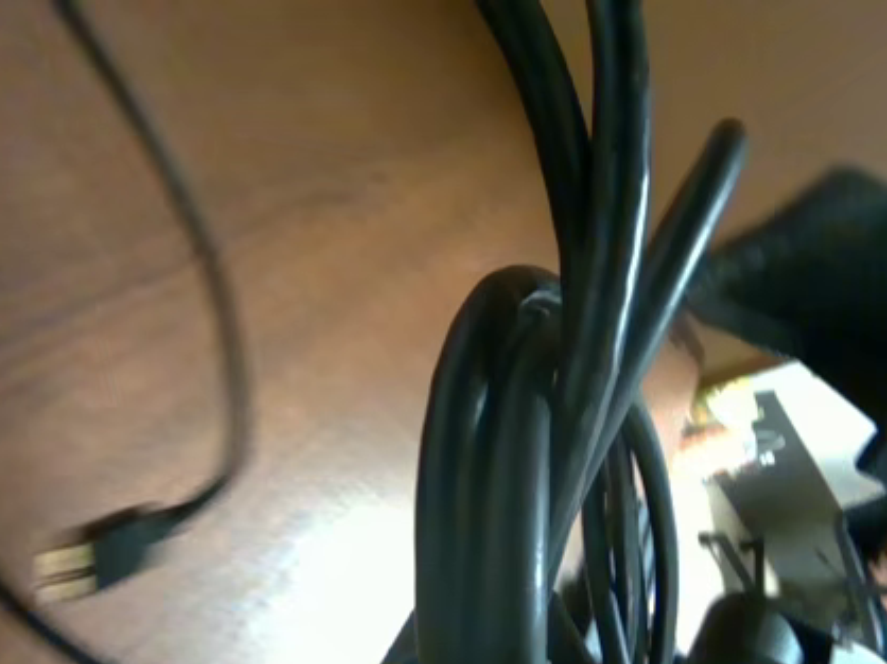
Question: width of the plug at pixel 105,552? Report lengths in millimeters.
Answer: around 25 mm

